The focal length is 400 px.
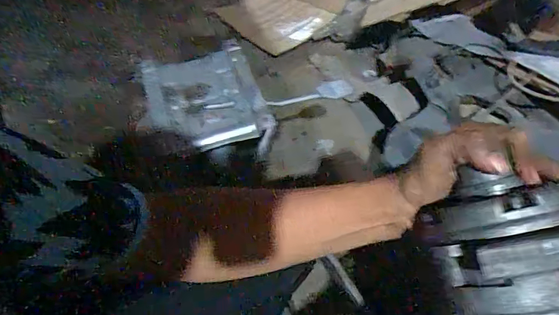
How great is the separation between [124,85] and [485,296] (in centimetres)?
58.1

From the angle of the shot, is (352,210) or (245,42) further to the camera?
(245,42)

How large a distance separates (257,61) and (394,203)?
102.7 centimetres

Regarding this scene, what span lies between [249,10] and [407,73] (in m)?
0.650

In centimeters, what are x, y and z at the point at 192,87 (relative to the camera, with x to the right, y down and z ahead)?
(-14.7, -11.8, 68.0)

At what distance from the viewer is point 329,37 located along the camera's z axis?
1.323 m

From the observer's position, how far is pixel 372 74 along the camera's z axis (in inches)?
50.19

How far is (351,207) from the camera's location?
0.351 meters

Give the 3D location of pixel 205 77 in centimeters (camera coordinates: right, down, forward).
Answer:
(-12.8, -13.8, 69.8)

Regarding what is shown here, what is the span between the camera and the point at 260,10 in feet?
4.798

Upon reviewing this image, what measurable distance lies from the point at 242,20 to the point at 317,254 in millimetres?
1239

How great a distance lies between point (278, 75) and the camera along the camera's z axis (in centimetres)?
128.2

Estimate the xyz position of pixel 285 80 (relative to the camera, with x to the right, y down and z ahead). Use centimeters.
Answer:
(1.9, -24.5, 127.6)

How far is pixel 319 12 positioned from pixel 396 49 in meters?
0.418

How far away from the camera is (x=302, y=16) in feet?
4.887

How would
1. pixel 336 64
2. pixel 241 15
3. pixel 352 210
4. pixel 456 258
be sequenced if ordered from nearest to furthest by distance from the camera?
1. pixel 456 258
2. pixel 352 210
3. pixel 336 64
4. pixel 241 15

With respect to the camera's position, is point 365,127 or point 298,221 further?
point 365,127

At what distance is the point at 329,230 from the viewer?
35.5cm

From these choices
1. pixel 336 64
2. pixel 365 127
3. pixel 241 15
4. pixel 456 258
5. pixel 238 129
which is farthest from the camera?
pixel 241 15

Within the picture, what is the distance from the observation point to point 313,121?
3.720ft

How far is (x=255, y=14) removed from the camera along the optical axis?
146.0 centimetres

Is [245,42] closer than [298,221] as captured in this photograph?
No

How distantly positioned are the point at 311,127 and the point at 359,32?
35.9cm
